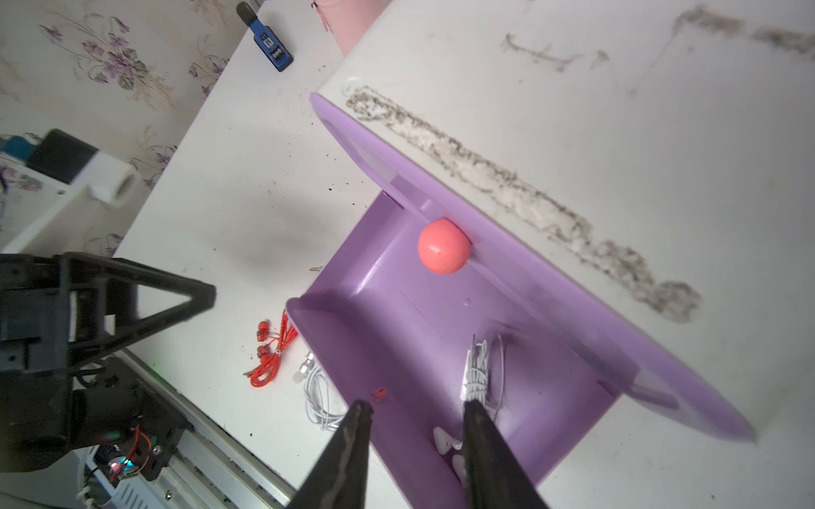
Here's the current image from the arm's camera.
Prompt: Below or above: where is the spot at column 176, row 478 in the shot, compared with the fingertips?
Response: In the shot, the spot at column 176, row 478 is below the fingertips.

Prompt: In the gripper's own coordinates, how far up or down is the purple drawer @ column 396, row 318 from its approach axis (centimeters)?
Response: It's 7.7 cm down.

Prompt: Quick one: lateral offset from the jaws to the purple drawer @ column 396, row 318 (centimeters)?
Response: From here, 1.4 cm to the left.

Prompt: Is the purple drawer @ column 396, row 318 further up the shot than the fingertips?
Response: Yes.

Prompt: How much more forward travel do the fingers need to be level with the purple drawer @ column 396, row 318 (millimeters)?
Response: Looks like 144 mm.

